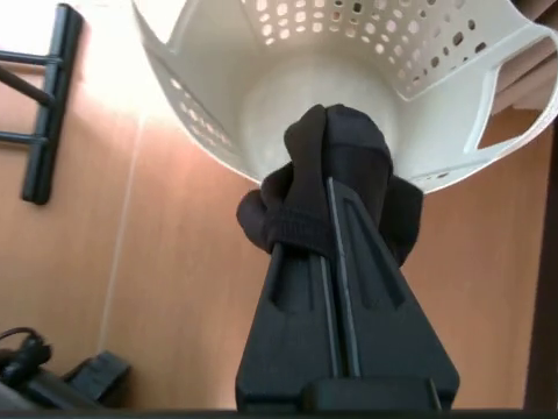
In camera coordinates, the spot at pixel (314, 47) has a depth of 724 mm.
As the crow flies, the spot at pixel (130, 321) to the spot at pixel (73, 312) is 111 mm.
The 3D distance between the spot at pixel (314, 47) and the spot at pixel (21, 313) comes to 756 mm.
The depth of the spot at pixel (64, 331) is 720 mm.
The depth of the spot at pixel (550, 229) is 673 mm.
